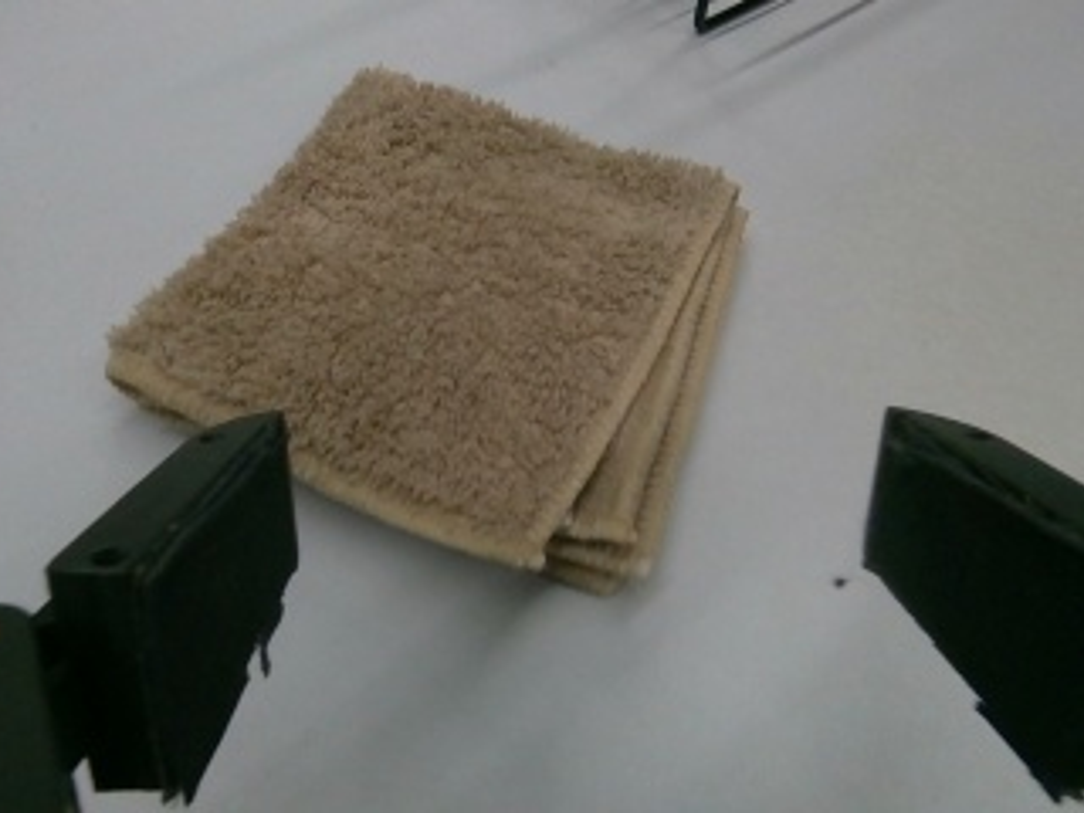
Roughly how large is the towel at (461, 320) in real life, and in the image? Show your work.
Physical size ≈ 13.2 cm
Endpoints: (209, 243), (698, 394)
Apparent size = √((698 − 209)² + (394 − 243)²) = 512 px
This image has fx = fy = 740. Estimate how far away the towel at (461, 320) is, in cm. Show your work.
Distance = focal length × physical size / apparent size = 740 × 13.2 / 512 = 19.1 cm
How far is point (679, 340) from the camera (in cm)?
18.2
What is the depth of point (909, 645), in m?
0.156
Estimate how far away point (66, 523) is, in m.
0.170
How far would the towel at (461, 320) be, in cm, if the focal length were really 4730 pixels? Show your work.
Distance = focal length × physical size / apparent size = 4730 × 13.2 / 512 = 121.9 cm
